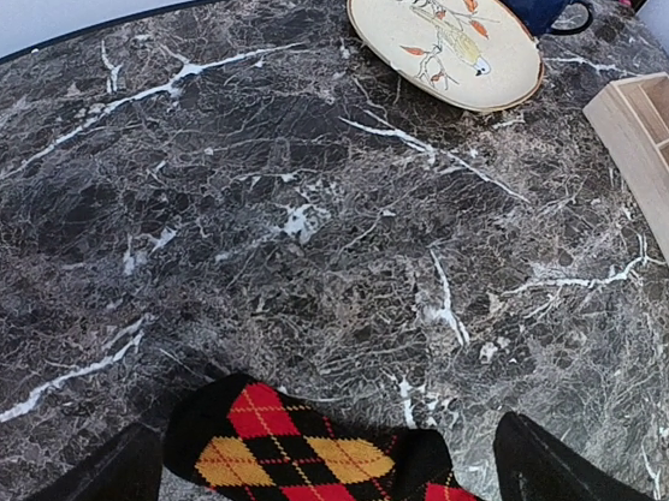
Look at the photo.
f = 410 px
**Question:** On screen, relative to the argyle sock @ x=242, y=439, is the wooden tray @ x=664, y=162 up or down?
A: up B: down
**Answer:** A

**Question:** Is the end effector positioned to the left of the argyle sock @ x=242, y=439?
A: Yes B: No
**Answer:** B

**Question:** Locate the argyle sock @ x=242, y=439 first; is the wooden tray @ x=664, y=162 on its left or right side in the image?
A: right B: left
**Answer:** A

